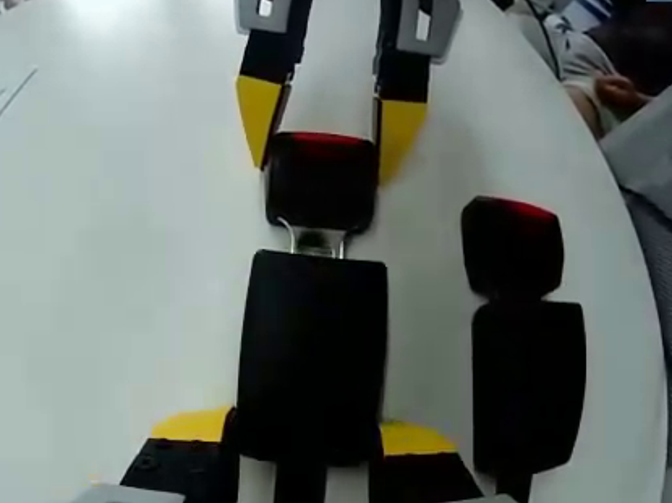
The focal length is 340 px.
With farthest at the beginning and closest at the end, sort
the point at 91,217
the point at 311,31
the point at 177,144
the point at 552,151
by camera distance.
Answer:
the point at 311,31 > the point at 552,151 > the point at 177,144 > the point at 91,217

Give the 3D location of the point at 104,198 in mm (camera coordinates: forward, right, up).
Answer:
(153, -124, 30)

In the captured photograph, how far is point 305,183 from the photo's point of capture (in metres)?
0.15

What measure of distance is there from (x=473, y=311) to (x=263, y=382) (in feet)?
0.34

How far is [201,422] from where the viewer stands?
8.9 centimetres

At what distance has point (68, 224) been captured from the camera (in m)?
0.14

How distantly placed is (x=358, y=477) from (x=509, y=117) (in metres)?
0.26

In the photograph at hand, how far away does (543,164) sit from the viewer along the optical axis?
0.702ft

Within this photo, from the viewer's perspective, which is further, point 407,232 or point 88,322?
point 407,232

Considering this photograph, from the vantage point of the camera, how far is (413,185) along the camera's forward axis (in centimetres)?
18.2

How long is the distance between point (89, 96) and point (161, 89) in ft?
0.21

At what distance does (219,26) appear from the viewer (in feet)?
0.81

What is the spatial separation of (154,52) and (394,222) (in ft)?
0.78

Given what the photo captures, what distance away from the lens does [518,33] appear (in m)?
0.34

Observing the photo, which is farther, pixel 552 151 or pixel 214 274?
pixel 552 151

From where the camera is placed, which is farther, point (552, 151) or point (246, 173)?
point (552, 151)

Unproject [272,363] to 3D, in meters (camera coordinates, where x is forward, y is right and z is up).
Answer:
(0.104, -0.020, -0.036)

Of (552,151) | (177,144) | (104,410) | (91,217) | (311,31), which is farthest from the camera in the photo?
(311,31)

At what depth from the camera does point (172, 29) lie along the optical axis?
24.0 cm

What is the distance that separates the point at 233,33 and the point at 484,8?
0.36 m

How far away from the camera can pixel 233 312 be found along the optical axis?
13.8 cm

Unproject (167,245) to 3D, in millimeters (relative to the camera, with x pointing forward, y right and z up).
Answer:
(147, -79, 3)

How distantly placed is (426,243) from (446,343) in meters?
0.05
